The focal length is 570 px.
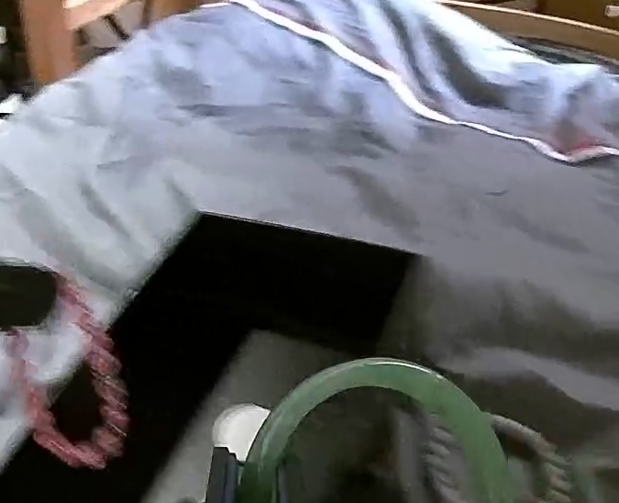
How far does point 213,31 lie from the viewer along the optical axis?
1.529 feet

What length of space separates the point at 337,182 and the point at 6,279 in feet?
0.96

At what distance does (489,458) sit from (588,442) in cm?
13.0

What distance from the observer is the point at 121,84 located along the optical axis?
0.42 m

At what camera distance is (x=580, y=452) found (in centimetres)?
22.8

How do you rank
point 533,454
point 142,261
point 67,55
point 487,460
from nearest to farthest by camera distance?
point 487,460
point 533,454
point 142,261
point 67,55

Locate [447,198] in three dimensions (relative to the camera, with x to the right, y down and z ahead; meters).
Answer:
(0.092, -0.037, 0.371)

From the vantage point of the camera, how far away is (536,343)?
0.887ft

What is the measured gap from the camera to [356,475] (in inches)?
8.60

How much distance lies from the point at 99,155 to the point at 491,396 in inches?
11.66

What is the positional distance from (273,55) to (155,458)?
0.34 meters

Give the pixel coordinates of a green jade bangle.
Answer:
[442,404]

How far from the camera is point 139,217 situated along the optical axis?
35.3cm

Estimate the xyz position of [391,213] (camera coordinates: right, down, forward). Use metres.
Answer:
(0.053, -0.025, 0.369)

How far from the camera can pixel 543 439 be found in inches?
9.36

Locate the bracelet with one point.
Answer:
[84,404]

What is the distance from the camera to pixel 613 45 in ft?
2.02

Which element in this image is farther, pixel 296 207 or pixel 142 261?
pixel 296 207

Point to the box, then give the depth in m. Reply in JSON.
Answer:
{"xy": [259, 292], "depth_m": 0.287}

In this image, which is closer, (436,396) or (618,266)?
(436,396)
